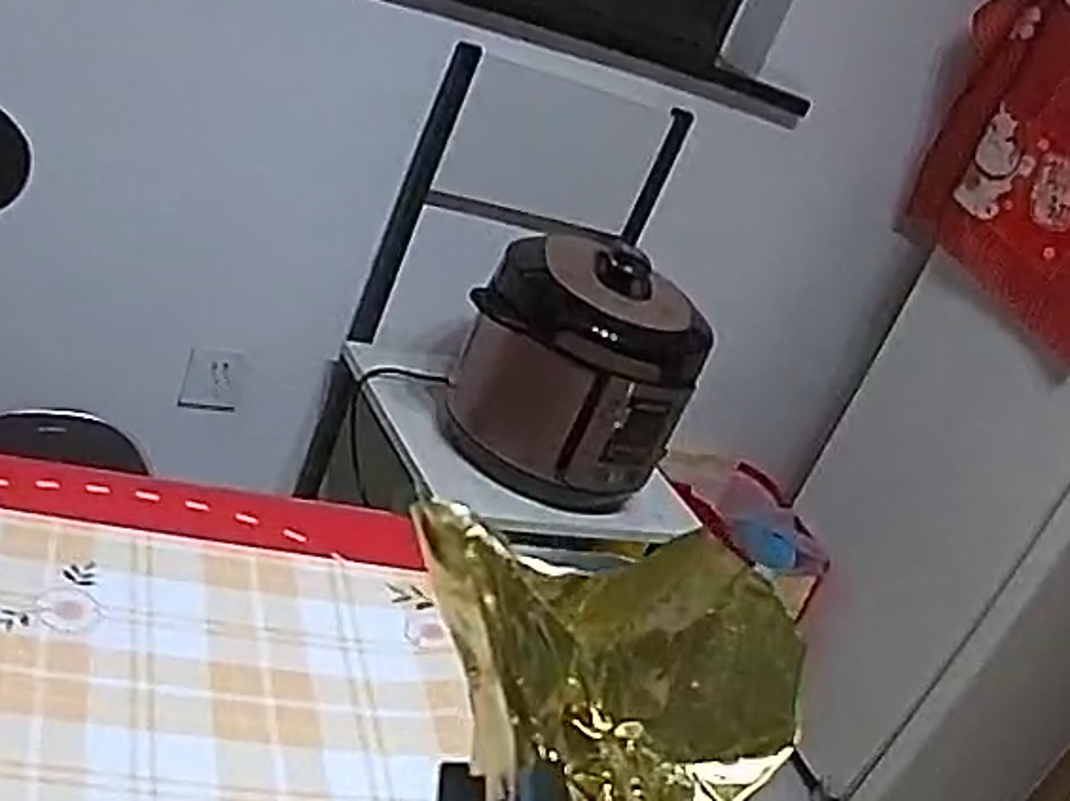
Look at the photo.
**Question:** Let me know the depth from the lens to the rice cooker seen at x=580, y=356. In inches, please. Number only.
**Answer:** 49.9

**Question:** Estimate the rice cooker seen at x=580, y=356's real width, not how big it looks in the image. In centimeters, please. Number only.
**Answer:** 25.7

